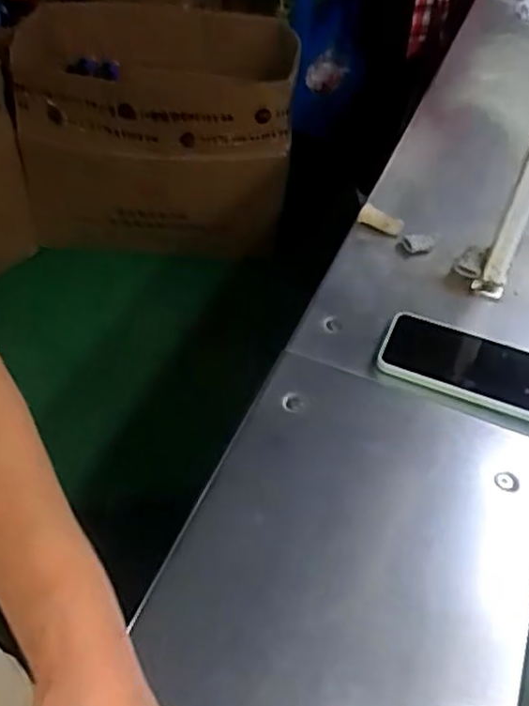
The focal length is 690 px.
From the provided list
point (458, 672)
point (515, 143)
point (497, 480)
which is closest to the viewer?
point (458, 672)

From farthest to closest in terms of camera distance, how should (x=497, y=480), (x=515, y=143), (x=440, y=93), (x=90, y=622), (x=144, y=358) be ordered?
(x=144, y=358) → (x=440, y=93) → (x=515, y=143) → (x=497, y=480) → (x=90, y=622)

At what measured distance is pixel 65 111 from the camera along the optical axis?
1460 millimetres

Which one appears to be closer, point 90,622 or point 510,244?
point 90,622

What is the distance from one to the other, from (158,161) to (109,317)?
1.203ft

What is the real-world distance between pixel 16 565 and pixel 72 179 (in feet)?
4.708

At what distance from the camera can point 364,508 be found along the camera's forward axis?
52.4 cm

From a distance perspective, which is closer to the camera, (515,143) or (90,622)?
(90,622)

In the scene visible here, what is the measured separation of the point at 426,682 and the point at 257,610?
11.2 cm

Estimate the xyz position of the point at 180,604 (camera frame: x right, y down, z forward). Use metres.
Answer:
(-0.055, 0.164, 0.461)

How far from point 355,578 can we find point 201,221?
4.157ft

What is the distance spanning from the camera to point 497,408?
1.943ft

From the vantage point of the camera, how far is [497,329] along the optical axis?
656 millimetres

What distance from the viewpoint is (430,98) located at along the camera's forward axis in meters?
0.967

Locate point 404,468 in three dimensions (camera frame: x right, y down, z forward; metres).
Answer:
(0.108, 0.089, 0.547)

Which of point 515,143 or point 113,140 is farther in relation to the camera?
point 113,140

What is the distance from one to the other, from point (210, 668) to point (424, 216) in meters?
0.596

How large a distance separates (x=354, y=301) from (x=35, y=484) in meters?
0.443

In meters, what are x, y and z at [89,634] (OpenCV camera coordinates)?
(-0.067, 0.107, 0.267)

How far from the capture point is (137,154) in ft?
4.971

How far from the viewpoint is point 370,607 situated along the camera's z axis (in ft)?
1.559

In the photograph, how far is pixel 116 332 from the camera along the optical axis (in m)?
1.468

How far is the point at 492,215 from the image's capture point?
2.726 feet
